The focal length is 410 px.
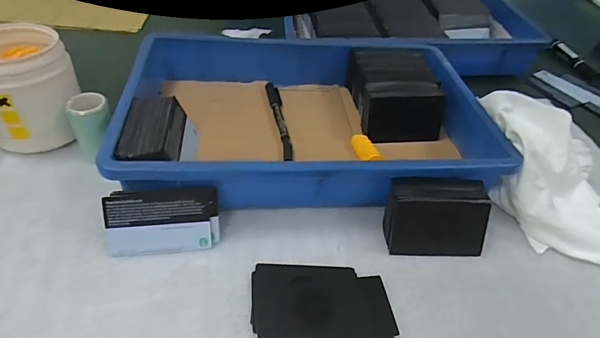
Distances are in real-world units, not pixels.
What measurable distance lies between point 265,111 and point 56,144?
223 millimetres

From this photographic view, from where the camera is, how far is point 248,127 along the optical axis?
463 millimetres

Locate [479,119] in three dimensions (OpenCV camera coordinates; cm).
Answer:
(18.6, -5.1, 42.6)

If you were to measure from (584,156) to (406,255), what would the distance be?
0.230 metres

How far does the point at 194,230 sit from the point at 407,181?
0.635 ft

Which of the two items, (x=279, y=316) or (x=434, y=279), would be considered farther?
(x=434, y=279)

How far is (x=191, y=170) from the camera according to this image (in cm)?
34.8

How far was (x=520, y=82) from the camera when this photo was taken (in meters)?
0.616

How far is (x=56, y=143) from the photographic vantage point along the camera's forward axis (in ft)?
1.401

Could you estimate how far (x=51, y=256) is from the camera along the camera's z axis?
34.4cm

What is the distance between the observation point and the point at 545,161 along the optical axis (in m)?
0.388

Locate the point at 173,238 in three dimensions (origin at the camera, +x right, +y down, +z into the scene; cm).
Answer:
(-10.9, 6.0, 35.4)

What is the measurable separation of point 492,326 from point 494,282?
4.3cm

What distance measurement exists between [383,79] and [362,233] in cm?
19.0

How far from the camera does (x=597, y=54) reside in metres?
0.685

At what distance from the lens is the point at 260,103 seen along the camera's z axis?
19.40 inches

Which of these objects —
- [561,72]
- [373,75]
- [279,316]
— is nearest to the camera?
[279,316]

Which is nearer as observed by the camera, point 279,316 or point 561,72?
point 279,316

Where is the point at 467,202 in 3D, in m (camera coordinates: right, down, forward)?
(0.146, 0.029, 0.359)

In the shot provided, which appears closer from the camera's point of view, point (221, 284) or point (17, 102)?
point (221, 284)

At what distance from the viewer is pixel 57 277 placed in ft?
1.091

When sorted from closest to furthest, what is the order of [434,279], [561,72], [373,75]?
1. [434,279]
2. [373,75]
3. [561,72]

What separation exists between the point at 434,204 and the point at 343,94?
0.225 m
